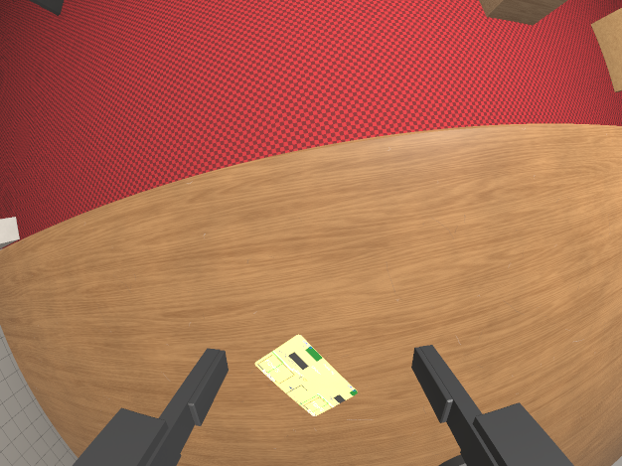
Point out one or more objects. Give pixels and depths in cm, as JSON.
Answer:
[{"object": "card", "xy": [305, 376], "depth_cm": 22.5}]

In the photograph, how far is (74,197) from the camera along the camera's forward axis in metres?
1.101

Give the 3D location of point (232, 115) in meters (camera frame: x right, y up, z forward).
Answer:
(-0.319, 0.472, 1.016)

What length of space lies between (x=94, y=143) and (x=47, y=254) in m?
1.236

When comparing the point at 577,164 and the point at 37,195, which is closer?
the point at 577,164

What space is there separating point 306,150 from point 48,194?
1818 millimetres

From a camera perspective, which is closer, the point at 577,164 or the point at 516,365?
the point at 577,164

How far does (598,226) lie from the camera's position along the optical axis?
0.191 meters

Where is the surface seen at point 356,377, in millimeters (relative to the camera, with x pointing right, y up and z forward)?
(41, -130, 224)

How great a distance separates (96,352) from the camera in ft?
0.786

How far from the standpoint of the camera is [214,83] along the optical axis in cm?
99.6

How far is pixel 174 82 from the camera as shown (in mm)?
999

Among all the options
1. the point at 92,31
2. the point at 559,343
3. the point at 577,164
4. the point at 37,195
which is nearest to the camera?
the point at 577,164

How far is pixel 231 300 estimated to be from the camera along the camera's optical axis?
218 mm

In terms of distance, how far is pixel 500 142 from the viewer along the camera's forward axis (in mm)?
187

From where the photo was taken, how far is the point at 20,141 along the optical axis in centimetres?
106.6

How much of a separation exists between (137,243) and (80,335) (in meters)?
0.170

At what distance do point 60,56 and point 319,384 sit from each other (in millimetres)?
2176
